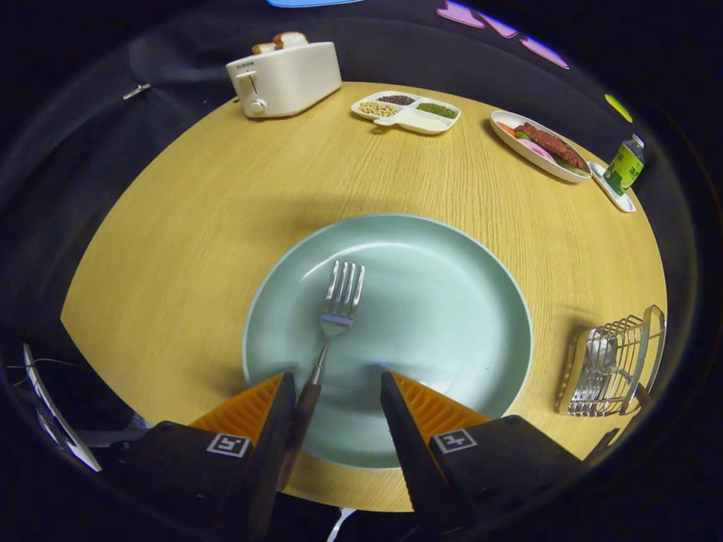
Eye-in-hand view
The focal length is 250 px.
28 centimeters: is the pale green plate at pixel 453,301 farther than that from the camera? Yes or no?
No.
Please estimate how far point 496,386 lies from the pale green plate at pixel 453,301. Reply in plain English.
Somewhere around 8.5 centimeters.
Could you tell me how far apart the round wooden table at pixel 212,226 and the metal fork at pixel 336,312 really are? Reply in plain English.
approx 18.1 centimeters
